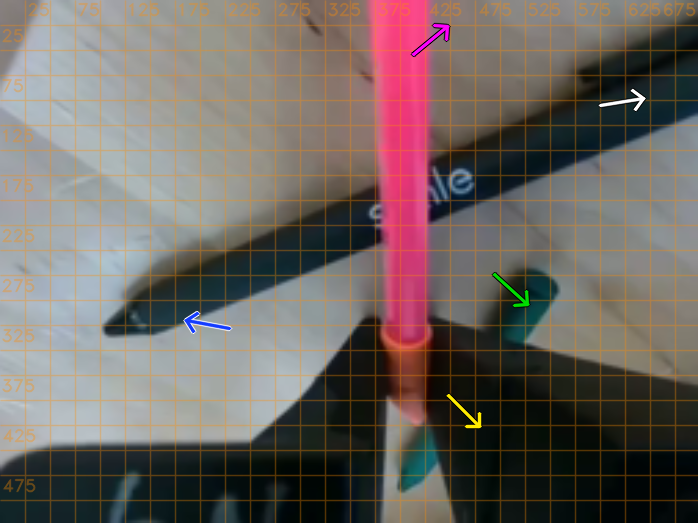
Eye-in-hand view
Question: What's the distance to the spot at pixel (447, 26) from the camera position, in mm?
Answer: The spot at pixel (447, 26) sits about 73 mm away.

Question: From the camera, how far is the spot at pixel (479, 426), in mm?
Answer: It's roughly 69 mm from the lens.

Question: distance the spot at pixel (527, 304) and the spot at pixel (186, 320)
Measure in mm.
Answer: Estimated: 75 mm.

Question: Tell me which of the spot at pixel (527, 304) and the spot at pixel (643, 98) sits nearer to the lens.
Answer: Should be the spot at pixel (643, 98).

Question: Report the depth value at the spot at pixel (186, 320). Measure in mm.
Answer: Approximately 105 mm.

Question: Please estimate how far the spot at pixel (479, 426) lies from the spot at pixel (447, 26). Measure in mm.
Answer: About 62 mm.

